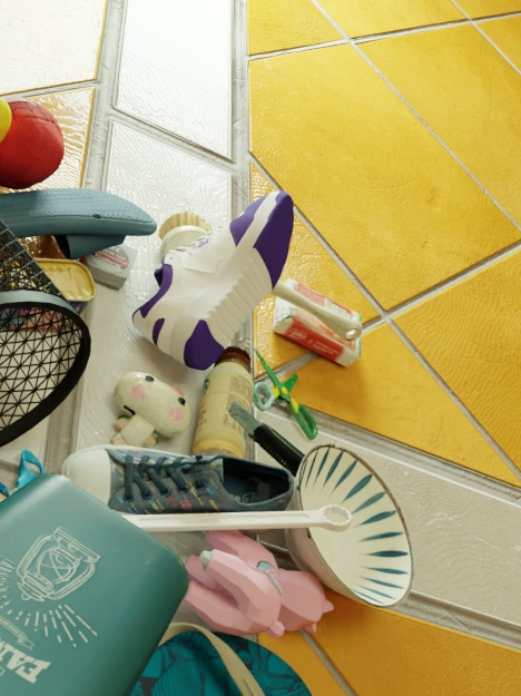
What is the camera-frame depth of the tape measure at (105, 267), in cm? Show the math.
Opposite edges: (82, 261), (132, 261)
Physical size parallel to the image plane ≈ 5.7 cm
Size in the image = 132 − 82 = 50 px
Focal length ≈ 1020 px
Distance from the camera = focal length × physical size / size in the image = 1020 × 5.7 / 50 = 116.3 cm
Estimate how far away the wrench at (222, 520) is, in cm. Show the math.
Opposite edges: (128, 520), (351, 517)
Physical size parallel to the image plane ≈ 20.5 cm
Size in the image = √((351 − 128)² + (520 − 517)²) = 223 px
Distance from the camera = focal length × physical size / size in the image = 1020 × 20.5 / 223 = 93.8 cm
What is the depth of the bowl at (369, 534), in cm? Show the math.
Opposite edges: (348, 450), (349, 598)
Physical size parallel to the image plane ≈ 15.2 cm
Size in the image = √((349 − 348)² + (598 − 450)²) = 148 px
Distance from the camera = focal length × physical size / size in the image = 1020 × 15.2 / 148 = 104.8 cm
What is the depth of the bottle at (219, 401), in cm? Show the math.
Opposite edges: (230, 346), (221, 455)
Physical size parallel to the image plane ≈ 11.7 cm
Size in the image = √((230 − 221)² + (455 − 346)²) = 109 px
Distance from the camera = focal length × physical size / size in the image = 1020 × 11.7 / 109 = 109.5 cm
